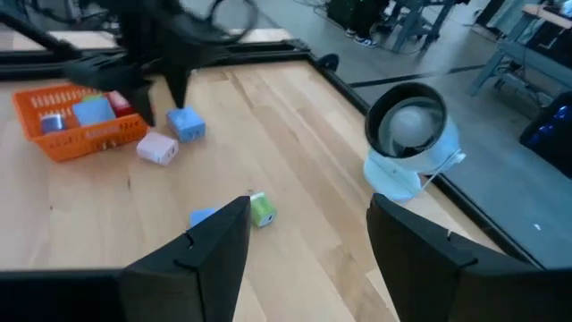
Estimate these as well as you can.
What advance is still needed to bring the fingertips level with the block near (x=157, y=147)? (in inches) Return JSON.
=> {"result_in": 12.2}
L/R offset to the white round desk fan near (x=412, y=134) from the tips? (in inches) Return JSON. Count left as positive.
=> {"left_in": -6.5}
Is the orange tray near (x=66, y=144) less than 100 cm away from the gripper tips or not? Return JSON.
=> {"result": true}
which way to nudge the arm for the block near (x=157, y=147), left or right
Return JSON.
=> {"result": "left"}
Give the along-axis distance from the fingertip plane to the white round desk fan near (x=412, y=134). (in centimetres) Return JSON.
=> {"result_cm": 29.1}
